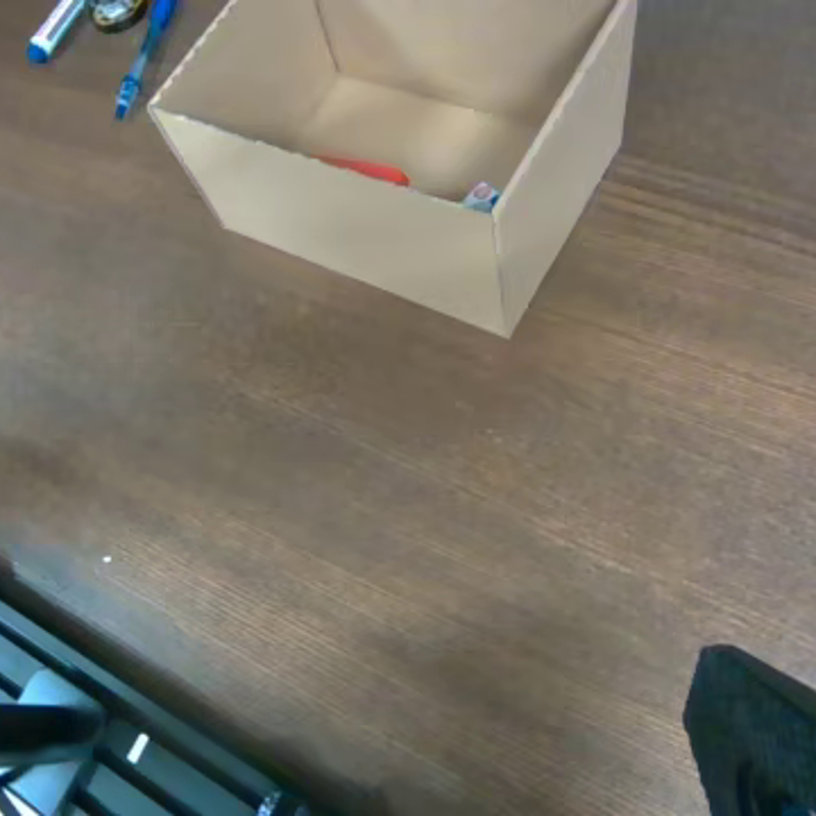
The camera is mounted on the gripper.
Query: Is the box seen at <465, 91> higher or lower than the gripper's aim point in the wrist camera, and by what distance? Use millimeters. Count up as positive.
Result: 60
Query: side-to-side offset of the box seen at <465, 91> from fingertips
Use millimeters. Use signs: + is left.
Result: -71
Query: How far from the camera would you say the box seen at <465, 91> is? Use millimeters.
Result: 433
